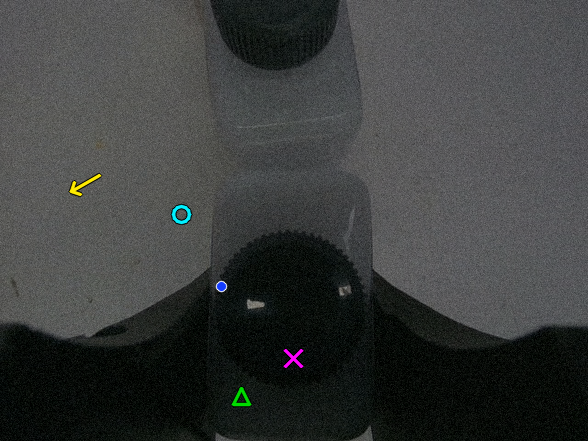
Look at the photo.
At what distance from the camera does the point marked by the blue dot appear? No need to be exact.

86 mm.

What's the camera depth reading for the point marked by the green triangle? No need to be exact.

90 mm.

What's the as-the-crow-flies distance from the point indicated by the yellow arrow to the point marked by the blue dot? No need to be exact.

237 mm.

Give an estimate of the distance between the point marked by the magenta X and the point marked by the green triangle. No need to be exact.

25 mm.

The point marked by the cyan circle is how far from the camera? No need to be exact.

263 mm.

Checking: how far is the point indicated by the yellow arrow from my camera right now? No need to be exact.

265 mm.

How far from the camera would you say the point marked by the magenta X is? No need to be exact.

76 mm.

